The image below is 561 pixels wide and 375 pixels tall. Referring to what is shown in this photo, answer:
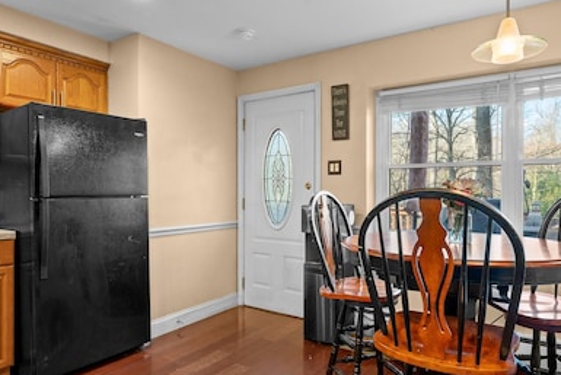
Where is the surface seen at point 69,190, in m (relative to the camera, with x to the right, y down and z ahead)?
(-1.28, 0.02, 2.48)

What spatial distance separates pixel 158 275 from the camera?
3265mm

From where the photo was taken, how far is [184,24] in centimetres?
301

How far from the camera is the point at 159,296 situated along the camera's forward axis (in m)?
3.26

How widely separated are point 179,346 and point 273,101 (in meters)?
2.30

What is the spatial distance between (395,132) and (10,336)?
302 cm

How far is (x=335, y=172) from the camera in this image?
351 cm

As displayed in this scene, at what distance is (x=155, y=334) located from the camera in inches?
125

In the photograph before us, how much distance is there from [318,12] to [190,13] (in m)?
0.88

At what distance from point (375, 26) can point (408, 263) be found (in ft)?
7.09

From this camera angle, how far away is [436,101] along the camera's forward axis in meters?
3.14

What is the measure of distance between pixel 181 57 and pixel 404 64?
185cm

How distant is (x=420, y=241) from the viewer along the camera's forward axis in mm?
1355

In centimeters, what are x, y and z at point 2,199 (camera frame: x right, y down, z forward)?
(-177, 8, 261)

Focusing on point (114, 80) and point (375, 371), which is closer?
point (375, 371)

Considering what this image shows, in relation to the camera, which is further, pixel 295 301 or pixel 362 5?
pixel 295 301

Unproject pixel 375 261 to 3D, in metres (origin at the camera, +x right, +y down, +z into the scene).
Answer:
(0.37, 0.29, 1.60)

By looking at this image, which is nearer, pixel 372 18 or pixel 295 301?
pixel 372 18

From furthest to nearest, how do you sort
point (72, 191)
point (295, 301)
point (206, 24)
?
point (295, 301), point (206, 24), point (72, 191)

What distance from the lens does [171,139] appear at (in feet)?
11.2

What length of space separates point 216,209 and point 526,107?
264 cm

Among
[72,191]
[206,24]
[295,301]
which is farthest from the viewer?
[295,301]

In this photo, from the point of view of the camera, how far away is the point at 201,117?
12.2 feet
